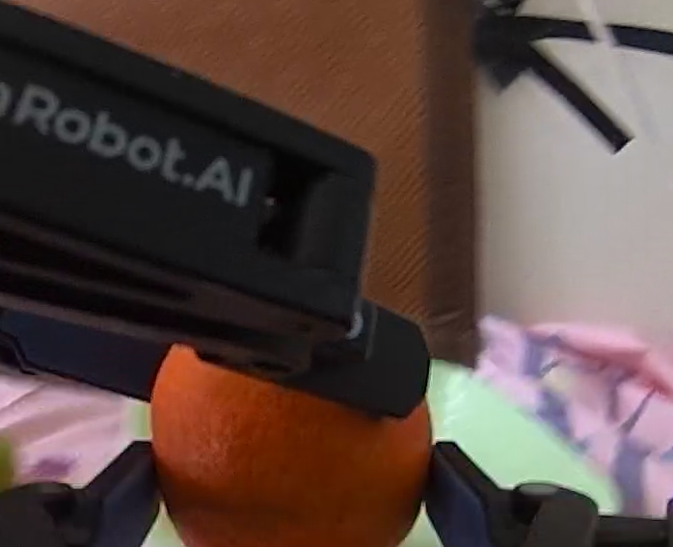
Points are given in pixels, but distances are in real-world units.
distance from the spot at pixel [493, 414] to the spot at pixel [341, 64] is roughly 25.6 cm
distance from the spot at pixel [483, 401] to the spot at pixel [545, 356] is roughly 14.9 cm
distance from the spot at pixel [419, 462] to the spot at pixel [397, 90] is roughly 38.1 cm
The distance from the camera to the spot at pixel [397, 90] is 46.7 cm.
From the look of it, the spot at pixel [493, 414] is 33.4 cm from the camera.
